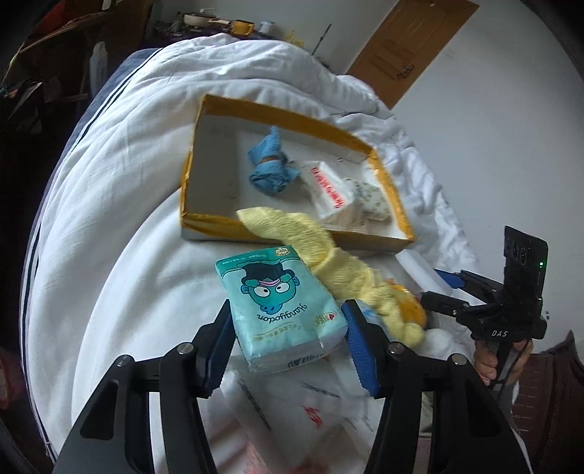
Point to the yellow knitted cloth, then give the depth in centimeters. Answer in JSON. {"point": [310, 240], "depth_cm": 17.6}
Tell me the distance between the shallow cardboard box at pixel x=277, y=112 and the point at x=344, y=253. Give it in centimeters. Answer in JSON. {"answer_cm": 21.9}
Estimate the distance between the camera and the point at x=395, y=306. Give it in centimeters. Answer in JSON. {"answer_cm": 18.2}
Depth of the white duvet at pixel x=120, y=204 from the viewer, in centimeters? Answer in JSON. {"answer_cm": 16.3}
